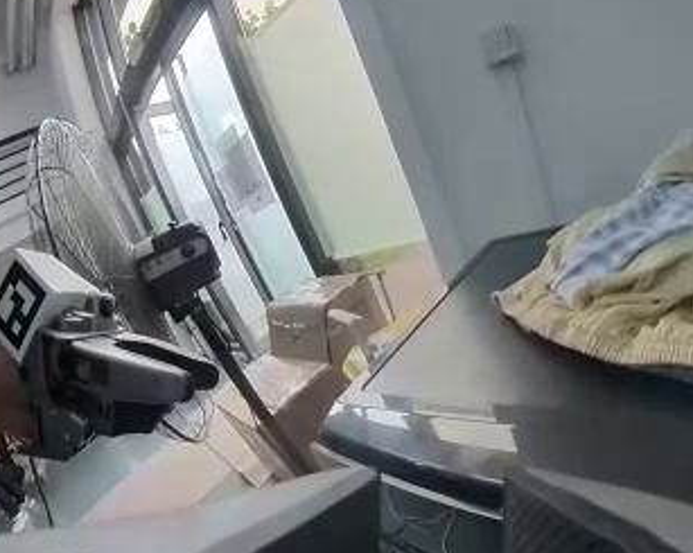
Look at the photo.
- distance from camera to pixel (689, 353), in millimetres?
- approx. 126 mm
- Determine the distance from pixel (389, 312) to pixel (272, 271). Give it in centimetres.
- approx. 120.4 cm
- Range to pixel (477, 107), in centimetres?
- approx. 76.2 cm
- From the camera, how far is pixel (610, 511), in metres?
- approx. 0.050 m
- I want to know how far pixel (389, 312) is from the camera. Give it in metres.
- approx. 1.494 m
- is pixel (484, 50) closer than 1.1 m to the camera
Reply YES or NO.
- YES
